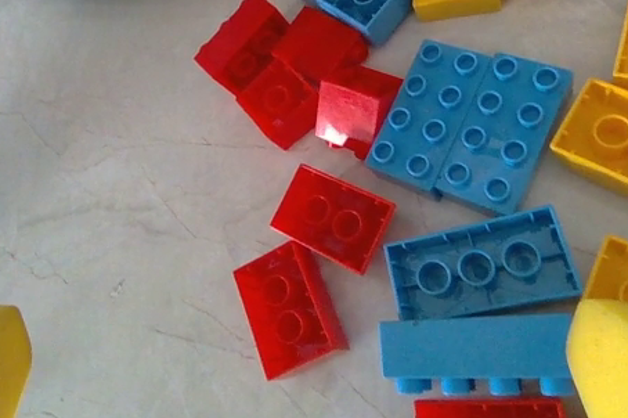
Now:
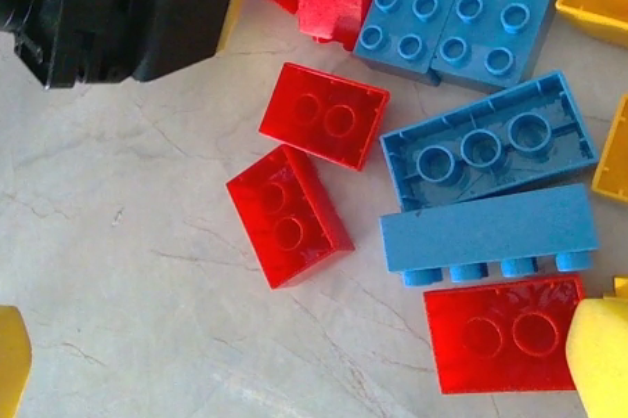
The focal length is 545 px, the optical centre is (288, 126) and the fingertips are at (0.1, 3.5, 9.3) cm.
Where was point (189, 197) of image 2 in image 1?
[192, 277]
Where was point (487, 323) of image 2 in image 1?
out of view
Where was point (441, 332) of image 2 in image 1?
out of view
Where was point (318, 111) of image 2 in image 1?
[328, 213]
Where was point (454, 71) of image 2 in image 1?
[456, 192]
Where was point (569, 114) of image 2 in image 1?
[557, 244]
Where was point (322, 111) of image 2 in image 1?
[332, 214]
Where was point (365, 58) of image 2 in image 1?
[375, 169]
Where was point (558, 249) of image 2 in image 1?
[542, 374]
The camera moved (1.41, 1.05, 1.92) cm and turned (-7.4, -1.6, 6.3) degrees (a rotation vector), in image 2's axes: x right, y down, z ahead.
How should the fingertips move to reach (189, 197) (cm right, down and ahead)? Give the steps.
Same point in image 1: (192, 277)
Lens distortion: small
Corrected for the turn = (192, 277) rotated by (7.4, 1.6, -6.3) degrees = (223, 211)
Parallax in x = 223 - 189 = 34 px
Pixels from centre = 223 - 288 = -65 px
Depth = (focal length * move right - pixels from centre * move ahead) / parallax = (545 * 1.41 - (-65) * 1.92) / 34 = (768.45 - (-124.8)) / 34 = 893.25 / 34 = 26.3 cm
Right of the camera = (x - centre x) * depth / focal length = (189 - 288) * 26.3 / 545 = -4.8 cm
Down from the camera = (y - centre y) * depth / focal length = (197 - 126) * 26.3 / 545 = 3.4 cm
Offset = (right, down, depth) - fingertips = (-4.8, 3.4, 26.3) - (0.1, 3.5, 9.3) = (-4.9, -0.1, 17.0) cm
Is that point where the fingertips would close? no
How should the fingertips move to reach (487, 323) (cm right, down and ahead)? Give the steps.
Same point in image 1: out of view, so can't triangulate
Depth: about 17.1 cm
Right of the camera = (x - centre x) * depth / focal length = (487 - 288) * 17.1 / 545 = 6.2 cm
Down from the camera = (y - centre y) * depth / focal length = (323 - 126) * 17.1 / 545 = 6.2 cm
Offset = (right, down, depth) - fingertips = (6.2, 6.2, 17.1) - (0.1, 3.5, 9.3) = (6.1, 2.7, 7.8) cm
Is that point where the fingertips would close? no
